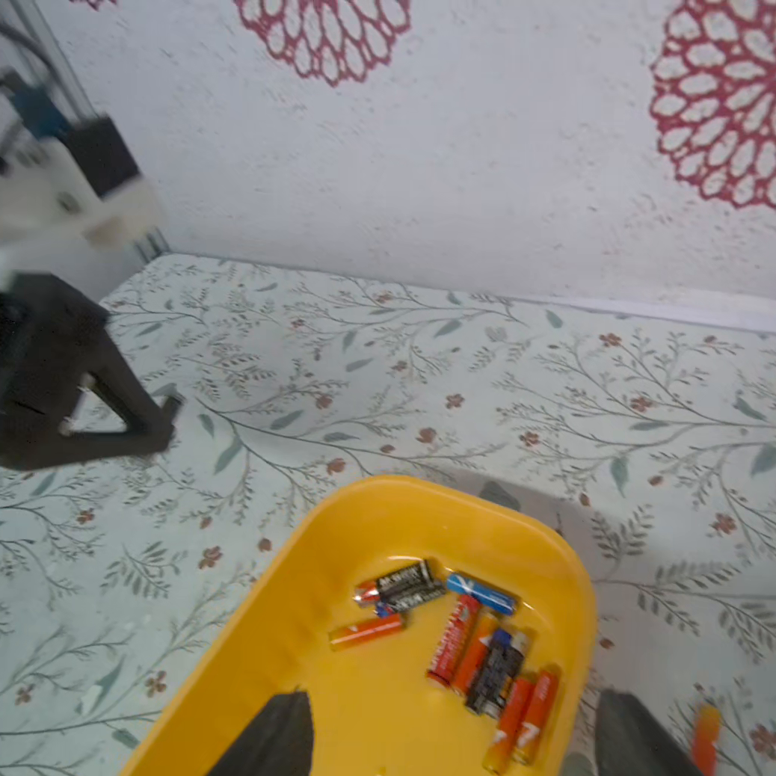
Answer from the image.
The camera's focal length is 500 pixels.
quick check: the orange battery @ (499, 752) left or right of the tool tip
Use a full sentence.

The lateral correction needed for the orange battery @ (499, 752) is to the right.

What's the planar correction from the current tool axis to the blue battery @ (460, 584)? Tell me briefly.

The gripper should go 0.3 cm right and 12.3 cm down.

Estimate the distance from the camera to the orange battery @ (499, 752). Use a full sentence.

Relative to the camera, the orange battery @ (499, 752) sits at a depth of 24.8 cm.

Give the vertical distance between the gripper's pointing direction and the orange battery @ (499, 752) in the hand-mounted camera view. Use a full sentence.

Viewed through the wrist-mounted camera, the orange battery @ (499, 752) is displaced vertically from the gripper's boresight by 15.2 cm down.

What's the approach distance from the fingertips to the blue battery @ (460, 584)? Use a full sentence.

Along where the gripper points, the separation between its tips and the blue battery @ (460, 584) is 17.6 cm.

